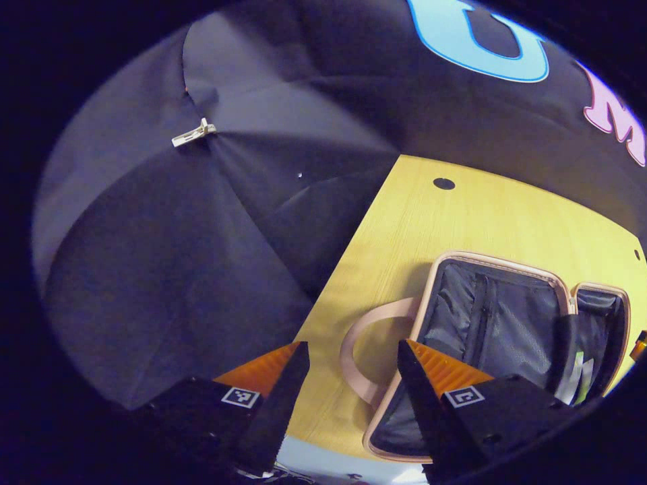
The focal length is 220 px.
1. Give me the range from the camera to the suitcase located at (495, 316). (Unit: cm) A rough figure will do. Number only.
18
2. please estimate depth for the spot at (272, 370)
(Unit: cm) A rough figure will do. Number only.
10
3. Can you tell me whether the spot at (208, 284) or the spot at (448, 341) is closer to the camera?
spot at (448, 341)
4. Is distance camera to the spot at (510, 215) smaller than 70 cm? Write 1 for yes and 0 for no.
1
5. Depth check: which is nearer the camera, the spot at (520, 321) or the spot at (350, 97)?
spot at (520, 321)
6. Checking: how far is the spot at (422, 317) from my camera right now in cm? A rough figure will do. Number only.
20
